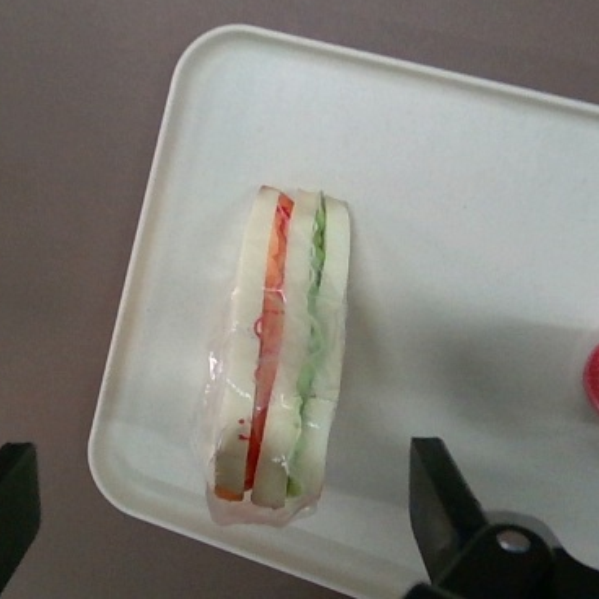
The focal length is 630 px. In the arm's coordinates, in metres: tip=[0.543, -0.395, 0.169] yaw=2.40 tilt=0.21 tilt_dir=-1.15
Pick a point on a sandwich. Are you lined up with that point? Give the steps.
Sandwich: pixel (279, 354)
Going straight down, the gripper lands at: (276, 331)
Gap right in the picture: about 0.002 m
Gap up in the picture: about -0.008 m
Picture right, in the arm's axes = (cos(yaw), sin(yaw)) = (cos(2.40), sin(2.40)) = (-0.737, 0.675)
Picture up, in the arm's axes = (-sin(yaw), cos(yaw)) = (-0.675, -0.737)
Move = gap right * picture right + gap up * picture up = 0.002 * (-0.737, 0.675) + (-0.008) * (-0.675, -0.737) = (0.004, 0.007) m
Target = tip + move = (0.543, -0.395) + (0.004, 0.007) = (0.547, -0.388) m
Length of the move = sqrt(0.004^2 + 0.007^2) = 0.008 m
Lined up (within 0.02 m)? 0.008 < 0.02, so yes
